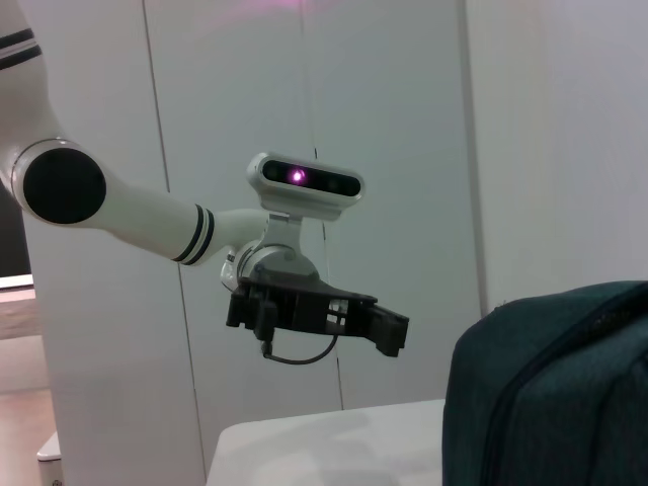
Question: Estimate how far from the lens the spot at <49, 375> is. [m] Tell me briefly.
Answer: Somewhere near 1.60 m.

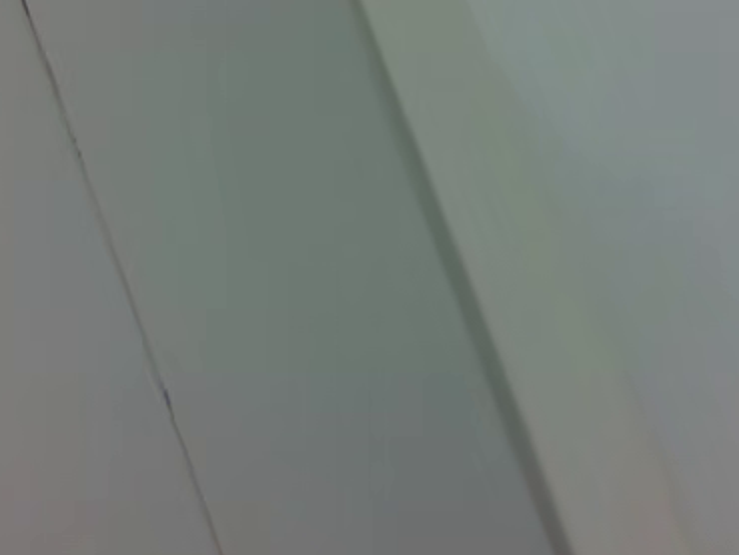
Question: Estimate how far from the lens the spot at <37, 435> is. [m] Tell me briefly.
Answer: Somewhere near 1.42 m.

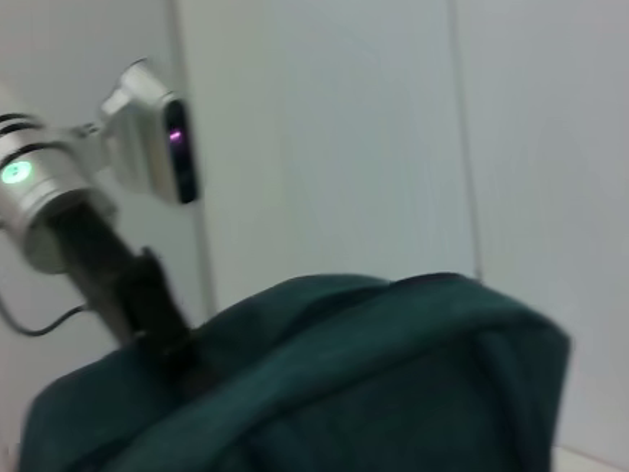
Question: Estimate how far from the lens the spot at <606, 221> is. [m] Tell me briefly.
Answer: Somewhere near 0.64 m.

